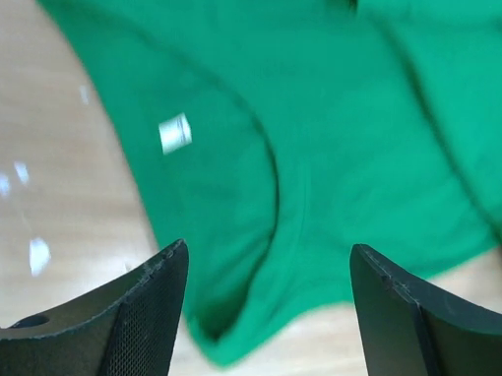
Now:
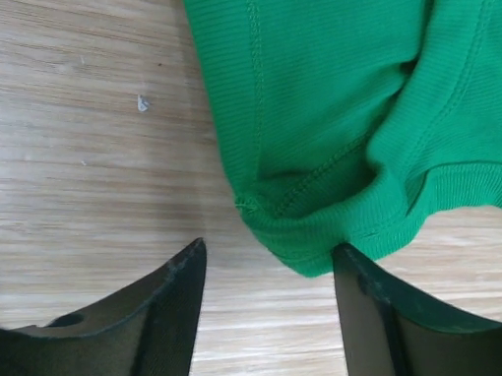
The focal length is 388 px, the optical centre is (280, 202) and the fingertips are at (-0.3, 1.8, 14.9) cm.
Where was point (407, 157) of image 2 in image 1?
[276, 287]
